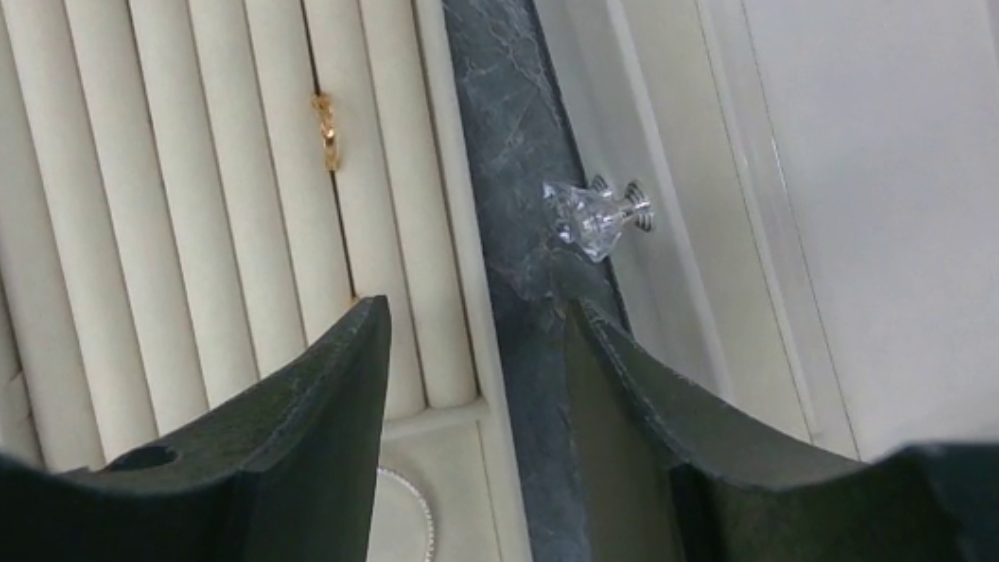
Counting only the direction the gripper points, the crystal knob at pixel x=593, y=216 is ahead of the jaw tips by 3.9 cm.
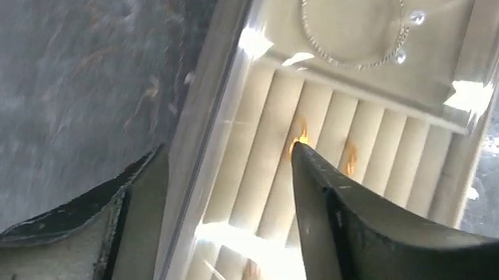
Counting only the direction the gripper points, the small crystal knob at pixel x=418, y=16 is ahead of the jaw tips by 9.6 cm.
